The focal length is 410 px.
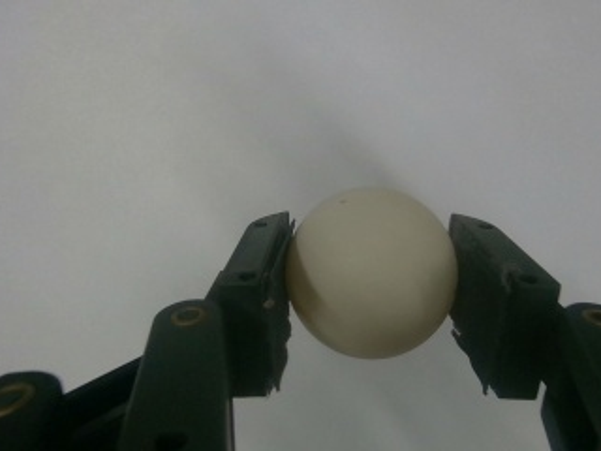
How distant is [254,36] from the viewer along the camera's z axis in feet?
0.775

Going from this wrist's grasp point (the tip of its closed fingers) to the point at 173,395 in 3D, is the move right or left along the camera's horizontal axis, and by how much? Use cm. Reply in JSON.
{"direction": "left", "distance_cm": 3.3}

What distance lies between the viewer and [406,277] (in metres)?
0.082

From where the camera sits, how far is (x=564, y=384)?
6.4 centimetres

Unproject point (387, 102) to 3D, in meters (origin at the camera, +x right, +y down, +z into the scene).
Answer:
(0.051, -0.071, 0.232)

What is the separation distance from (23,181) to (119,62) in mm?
79

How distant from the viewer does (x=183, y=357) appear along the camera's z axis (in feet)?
0.204

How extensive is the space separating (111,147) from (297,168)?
96mm

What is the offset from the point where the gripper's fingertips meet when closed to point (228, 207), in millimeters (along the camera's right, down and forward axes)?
(-53, -18, 101)

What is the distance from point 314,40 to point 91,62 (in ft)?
0.405

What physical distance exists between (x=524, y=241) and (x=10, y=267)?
0.856 feet

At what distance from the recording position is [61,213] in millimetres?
206

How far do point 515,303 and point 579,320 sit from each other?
1.0cm

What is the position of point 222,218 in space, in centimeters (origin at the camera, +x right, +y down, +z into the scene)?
(-3.9, -0.3, 21.1)

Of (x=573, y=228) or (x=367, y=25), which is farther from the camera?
(x=367, y=25)

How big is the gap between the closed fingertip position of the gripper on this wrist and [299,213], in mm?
105

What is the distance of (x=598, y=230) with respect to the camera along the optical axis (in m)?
0.222

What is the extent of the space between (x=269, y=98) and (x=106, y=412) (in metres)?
0.190

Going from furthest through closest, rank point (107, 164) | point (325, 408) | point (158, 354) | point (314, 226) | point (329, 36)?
point (329, 36) → point (107, 164) → point (325, 408) → point (314, 226) → point (158, 354)

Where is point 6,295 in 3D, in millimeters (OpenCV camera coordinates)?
(-135, 33, 196)

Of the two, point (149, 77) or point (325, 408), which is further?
point (149, 77)

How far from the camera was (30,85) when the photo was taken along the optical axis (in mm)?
221

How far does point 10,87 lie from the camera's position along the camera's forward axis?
22.0cm

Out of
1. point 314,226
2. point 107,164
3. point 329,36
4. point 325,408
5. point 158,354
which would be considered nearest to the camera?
point 158,354

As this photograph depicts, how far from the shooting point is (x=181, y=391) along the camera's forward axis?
0.184ft

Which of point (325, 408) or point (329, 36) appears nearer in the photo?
point (325, 408)

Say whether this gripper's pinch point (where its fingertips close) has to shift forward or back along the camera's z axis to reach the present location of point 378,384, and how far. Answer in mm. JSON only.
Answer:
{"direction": "forward", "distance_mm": 85}
